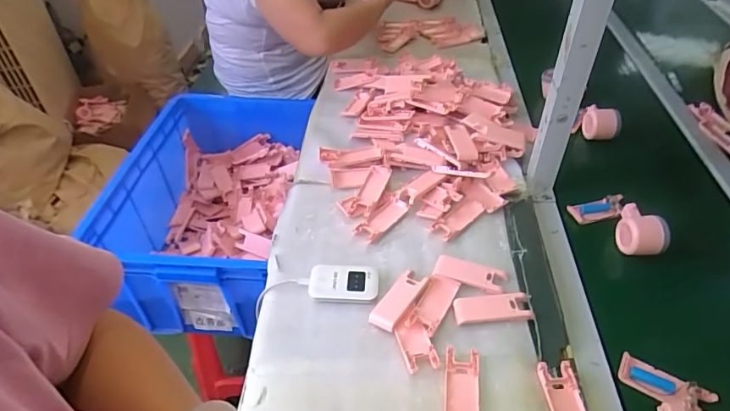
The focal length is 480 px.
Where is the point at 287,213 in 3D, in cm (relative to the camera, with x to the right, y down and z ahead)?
(-12.7, 1.4, 78.7)

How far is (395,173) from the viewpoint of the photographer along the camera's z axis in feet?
2.814

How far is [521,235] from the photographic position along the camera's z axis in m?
0.735

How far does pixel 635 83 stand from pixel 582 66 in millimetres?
383

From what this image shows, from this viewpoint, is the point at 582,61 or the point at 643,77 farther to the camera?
the point at 643,77

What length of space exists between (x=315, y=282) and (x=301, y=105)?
598 mm

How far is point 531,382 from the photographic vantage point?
21.78 inches

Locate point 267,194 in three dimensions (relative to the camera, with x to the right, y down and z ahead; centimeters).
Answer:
(-22.9, -2.5, 112.2)

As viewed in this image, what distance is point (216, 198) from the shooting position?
45.67 inches

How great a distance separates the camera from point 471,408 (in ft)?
1.727

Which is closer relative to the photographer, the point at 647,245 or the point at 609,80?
the point at 647,245

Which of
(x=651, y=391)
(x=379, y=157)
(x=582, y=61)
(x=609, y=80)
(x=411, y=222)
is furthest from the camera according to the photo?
(x=609, y=80)

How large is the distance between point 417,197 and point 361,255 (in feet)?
0.483

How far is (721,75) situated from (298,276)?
3.279 feet

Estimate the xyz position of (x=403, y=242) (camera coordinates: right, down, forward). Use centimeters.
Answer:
(6.0, 5.8, 73.5)

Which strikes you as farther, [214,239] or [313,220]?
[214,239]

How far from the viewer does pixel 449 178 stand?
2.659 feet

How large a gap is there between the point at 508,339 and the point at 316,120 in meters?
0.593

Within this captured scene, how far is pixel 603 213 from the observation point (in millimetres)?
772

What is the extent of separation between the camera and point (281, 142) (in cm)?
120.1

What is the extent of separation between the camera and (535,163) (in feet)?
2.646

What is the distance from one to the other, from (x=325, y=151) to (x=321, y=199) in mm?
100

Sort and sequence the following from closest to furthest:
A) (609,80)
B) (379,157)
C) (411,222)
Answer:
(411,222) < (379,157) < (609,80)
